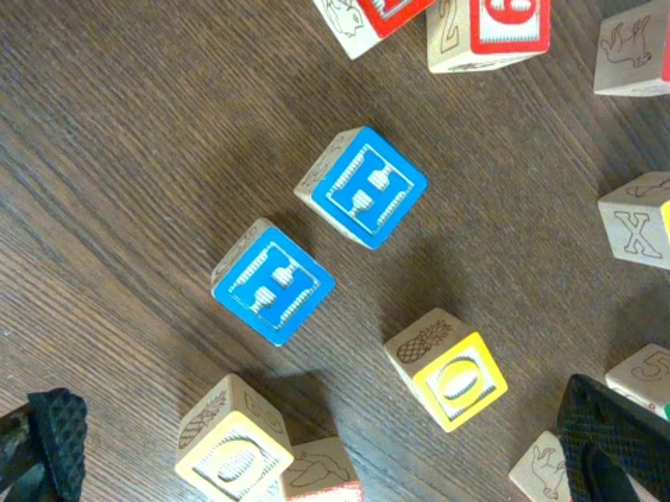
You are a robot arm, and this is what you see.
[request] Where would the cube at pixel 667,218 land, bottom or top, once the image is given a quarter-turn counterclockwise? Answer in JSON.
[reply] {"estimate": "top"}
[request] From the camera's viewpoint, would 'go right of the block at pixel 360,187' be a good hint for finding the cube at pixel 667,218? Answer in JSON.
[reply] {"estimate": "yes"}
